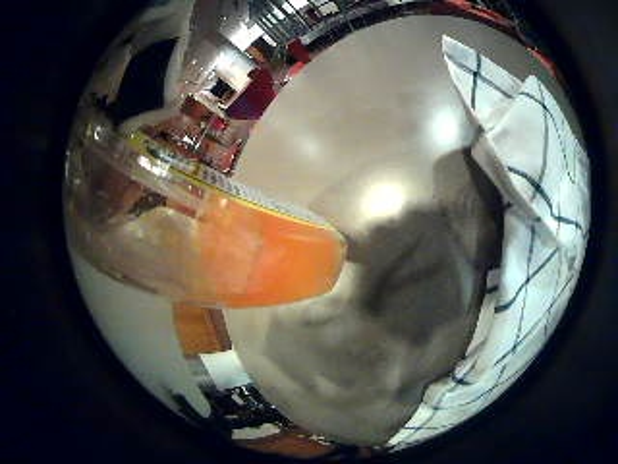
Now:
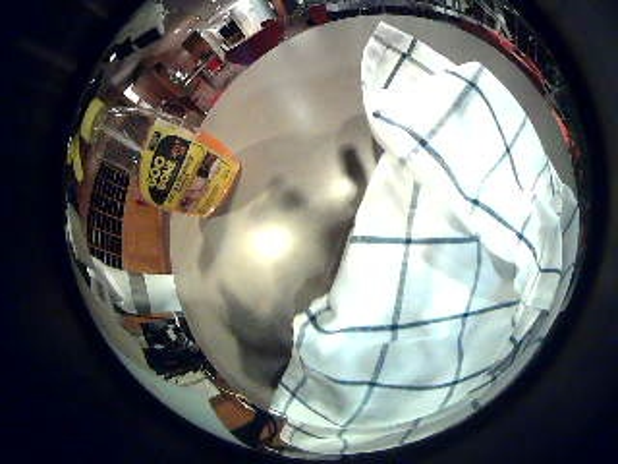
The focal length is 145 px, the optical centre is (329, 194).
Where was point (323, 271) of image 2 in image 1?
[456, 341]
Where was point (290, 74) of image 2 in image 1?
[320, 116]
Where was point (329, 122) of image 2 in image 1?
[413, 172]
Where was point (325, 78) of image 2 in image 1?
[371, 112]
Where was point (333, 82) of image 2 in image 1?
[384, 116]
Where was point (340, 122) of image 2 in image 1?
[428, 169]
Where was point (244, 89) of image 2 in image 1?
[267, 145]
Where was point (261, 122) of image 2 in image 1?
[313, 185]
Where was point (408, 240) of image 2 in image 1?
[525, 280]
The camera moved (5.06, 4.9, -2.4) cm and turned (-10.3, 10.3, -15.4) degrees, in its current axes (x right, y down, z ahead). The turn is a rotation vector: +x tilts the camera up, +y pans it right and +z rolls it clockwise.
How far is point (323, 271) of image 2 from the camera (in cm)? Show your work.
Same point in image 1: (456, 341)
Lens distortion: too large to triangulate
Estimated depth ≈ 9.7 cm
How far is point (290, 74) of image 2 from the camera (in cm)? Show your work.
Same point in image 1: (320, 116)
Lens distortion: too large to triangulate
Estimated depth ≈ 18.4 cm
